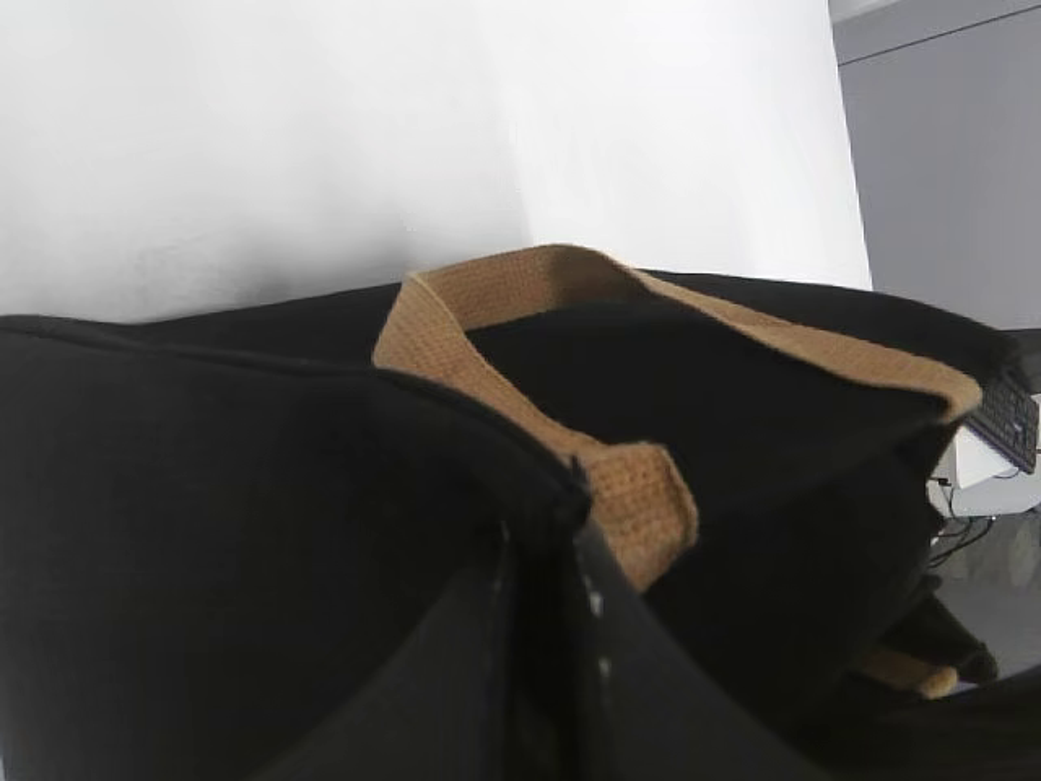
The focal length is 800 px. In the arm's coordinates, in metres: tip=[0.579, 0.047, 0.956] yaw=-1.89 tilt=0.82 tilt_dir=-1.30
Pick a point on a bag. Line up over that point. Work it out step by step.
Bag: at (290, 560)
Where the gripper would land: (156, 492)
Offset right in the picture ~ -0.019 m, ignoring height (the point only appears right of the landing spot because of the viewpoint)
Offset up in the picture ~ -0.001 m
Picture right, in the arm's axes = (cos(yaw), sin(yaw)) = (cos(-1.89), sin(-1.89)) = (-0.314, -0.949)
Picture up, in the arm's axes = (-sin(yaw), cos(yaw)) = (0.949, -0.314)
Move = offset right * picture right + offset up * picture up = -0.019 * (-0.314, -0.949) + (-0.001) * (0.949, -0.314) = (0.005, 0.018) m
Target = tip + move = (0.579, 0.047) + (0.005, 0.018) = (0.584, 0.065) m
Distance to move = sqrt(0.005**2 + 0.018**2) = 0.019 m
Lined up already (within 0.02 m)? 0.019 < 0.02, so yes
